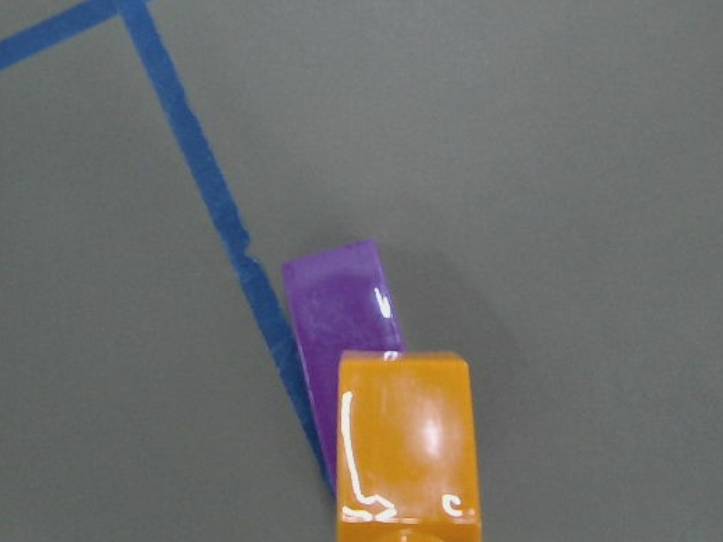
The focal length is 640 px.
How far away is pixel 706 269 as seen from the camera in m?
0.22

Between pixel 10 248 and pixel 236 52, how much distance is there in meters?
0.10

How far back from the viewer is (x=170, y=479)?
22.1 cm

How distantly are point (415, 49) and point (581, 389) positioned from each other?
0.426 ft

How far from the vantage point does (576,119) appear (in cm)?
22.2

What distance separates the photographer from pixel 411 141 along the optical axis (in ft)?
0.73

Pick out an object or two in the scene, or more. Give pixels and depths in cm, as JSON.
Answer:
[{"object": "purple block", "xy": [341, 319], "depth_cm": 20.7}, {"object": "orange trapezoid", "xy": [407, 456], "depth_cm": 14.9}]

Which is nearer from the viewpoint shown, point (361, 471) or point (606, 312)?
point (361, 471)

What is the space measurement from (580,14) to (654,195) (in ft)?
0.22

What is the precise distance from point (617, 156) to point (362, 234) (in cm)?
9.1

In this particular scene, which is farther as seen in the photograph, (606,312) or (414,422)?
(606,312)

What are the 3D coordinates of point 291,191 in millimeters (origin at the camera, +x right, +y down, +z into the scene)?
(-24, -28, 223)

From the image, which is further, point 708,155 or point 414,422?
point 708,155

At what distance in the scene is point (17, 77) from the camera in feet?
0.74

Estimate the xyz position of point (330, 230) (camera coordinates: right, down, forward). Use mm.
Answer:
(-11, -14, 222)

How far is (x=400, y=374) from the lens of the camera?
0.16 metres

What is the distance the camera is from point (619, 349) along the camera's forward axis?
0.22 metres

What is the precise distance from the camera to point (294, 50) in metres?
0.23
